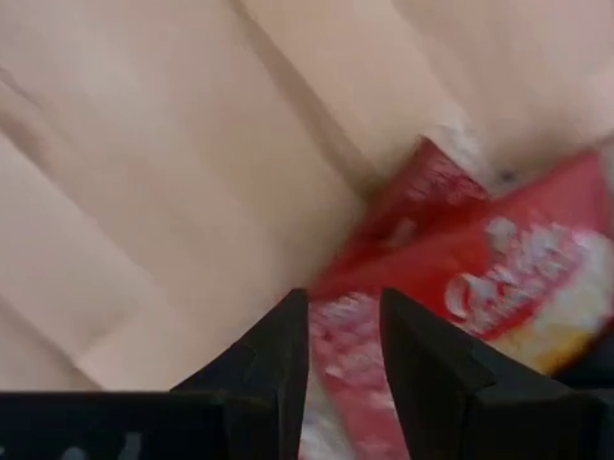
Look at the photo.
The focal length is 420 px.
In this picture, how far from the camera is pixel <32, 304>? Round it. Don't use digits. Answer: Fifteen centimetres
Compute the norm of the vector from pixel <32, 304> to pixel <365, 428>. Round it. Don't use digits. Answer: Fourteen centimetres
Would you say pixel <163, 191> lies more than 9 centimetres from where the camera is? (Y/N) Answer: Y
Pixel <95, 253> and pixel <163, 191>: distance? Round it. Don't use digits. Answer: Three centimetres
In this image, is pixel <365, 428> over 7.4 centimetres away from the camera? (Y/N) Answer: Y
